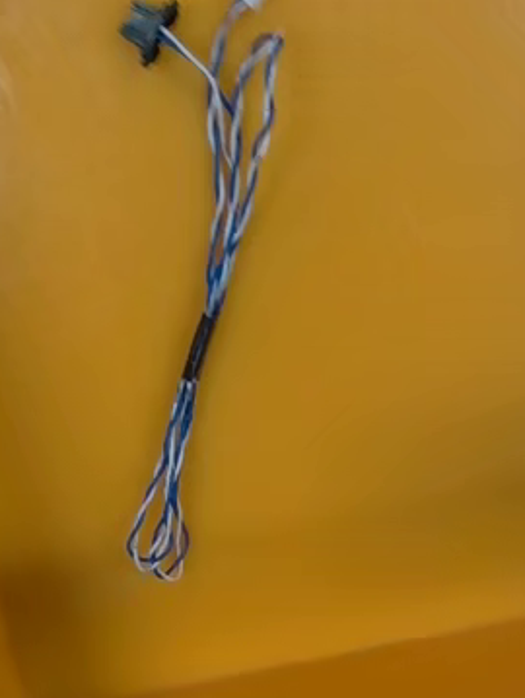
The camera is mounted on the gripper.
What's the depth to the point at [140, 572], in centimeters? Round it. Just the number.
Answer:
22
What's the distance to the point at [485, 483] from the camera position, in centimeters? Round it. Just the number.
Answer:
22
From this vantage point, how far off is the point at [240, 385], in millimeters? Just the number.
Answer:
206
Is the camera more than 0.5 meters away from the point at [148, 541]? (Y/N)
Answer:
N
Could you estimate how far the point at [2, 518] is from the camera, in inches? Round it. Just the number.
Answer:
8
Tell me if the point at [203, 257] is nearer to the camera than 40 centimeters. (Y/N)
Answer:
Y
